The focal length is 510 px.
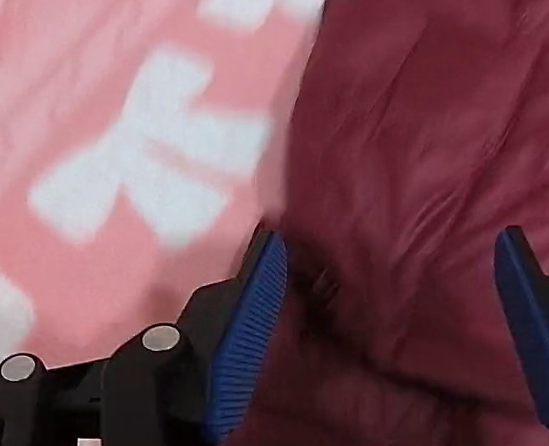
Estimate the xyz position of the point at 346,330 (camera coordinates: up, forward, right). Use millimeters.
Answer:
(-39, 182, 25)

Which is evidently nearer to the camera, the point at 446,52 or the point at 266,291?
the point at 266,291

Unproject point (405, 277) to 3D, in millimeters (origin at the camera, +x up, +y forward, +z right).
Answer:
(-21, 190, 48)

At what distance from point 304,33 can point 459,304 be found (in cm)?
17.6

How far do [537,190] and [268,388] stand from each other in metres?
0.139

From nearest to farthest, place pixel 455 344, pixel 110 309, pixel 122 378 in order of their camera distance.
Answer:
pixel 122 378
pixel 455 344
pixel 110 309

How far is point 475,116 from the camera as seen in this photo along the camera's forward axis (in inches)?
8.86

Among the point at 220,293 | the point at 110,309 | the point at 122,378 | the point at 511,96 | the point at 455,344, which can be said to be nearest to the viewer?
the point at 122,378

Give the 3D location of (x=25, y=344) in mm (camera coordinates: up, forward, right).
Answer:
(-55, 195, -106)

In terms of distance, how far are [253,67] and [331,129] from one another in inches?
2.82

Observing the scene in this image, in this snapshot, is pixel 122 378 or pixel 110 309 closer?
pixel 122 378

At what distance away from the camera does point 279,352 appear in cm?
18.1

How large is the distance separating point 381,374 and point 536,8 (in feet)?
0.725

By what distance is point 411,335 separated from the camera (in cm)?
17.8

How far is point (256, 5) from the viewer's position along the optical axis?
288 mm

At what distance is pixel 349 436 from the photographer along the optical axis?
0.163 metres

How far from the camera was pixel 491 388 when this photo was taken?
0.539ft

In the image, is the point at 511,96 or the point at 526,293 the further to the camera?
the point at 511,96

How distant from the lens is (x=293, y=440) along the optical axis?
164mm

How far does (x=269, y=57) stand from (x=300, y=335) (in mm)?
156

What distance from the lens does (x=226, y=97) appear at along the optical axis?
25.7 centimetres

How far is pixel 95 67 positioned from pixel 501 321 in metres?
0.242

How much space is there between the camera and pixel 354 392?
0.560ft
